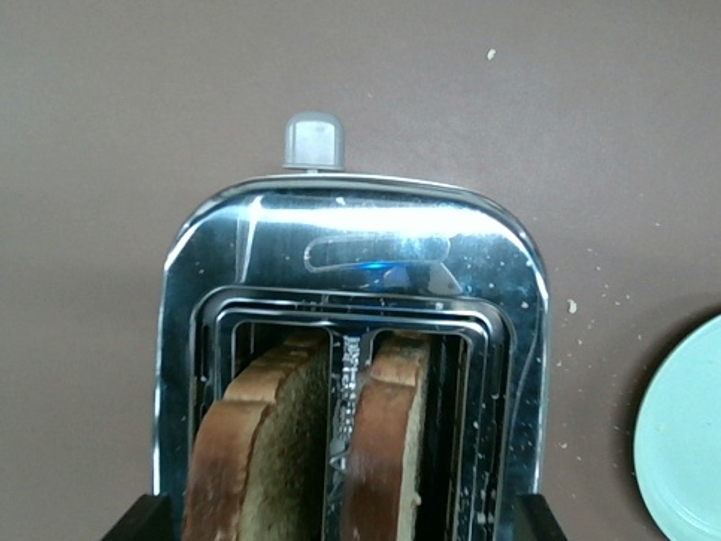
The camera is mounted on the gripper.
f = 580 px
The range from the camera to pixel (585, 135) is 38.4 cm.
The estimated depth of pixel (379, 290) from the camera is 21.3 cm.
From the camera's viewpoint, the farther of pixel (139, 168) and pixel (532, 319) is pixel (139, 168).
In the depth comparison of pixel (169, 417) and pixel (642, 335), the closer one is pixel (169, 417).
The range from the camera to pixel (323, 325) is 21.6 cm.
